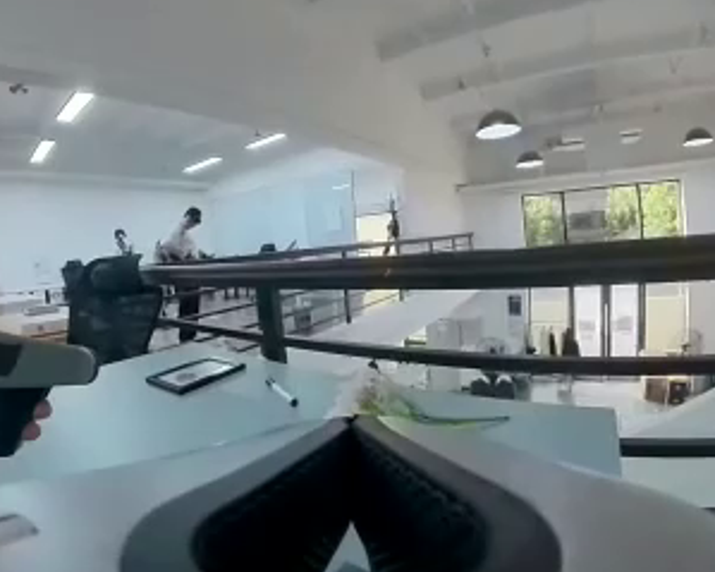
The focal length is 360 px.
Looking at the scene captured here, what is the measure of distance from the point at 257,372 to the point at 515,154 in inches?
236.81

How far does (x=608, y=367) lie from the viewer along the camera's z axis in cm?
61.6

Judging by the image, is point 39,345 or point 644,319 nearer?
point 39,345

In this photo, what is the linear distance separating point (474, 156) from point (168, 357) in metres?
6.09

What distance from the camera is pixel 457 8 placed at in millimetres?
3191

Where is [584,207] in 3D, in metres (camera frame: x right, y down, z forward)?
(3.799, -1.236, 5.315)

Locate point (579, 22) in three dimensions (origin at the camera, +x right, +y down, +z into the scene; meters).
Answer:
(2.591, -2.949, 3.079)

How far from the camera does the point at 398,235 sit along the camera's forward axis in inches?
202.74

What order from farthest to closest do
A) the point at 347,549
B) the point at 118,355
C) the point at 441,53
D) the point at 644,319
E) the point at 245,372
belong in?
1. the point at 644,319
2. the point at 441,53
3. the point at 118,355
4. the point at 245,372
5. the point at 347,549

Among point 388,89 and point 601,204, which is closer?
point 388,89

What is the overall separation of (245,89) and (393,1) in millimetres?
1875

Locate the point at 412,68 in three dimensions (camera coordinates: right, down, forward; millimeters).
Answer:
(739, -2873, 4218)

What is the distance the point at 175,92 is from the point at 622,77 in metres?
5.65

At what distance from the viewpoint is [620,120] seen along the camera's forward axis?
453.7cm

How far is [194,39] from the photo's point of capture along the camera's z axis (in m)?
2.41

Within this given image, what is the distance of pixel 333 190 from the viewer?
5.40 meters

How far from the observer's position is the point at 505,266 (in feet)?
2.24

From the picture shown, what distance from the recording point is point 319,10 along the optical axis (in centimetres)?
316.3

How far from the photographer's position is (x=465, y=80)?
14.271 feet

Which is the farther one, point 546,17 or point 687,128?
point 687,128

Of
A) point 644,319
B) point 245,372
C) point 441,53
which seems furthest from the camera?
point 644,319

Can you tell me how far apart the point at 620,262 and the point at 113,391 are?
1.10m

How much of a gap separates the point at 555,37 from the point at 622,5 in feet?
2.92
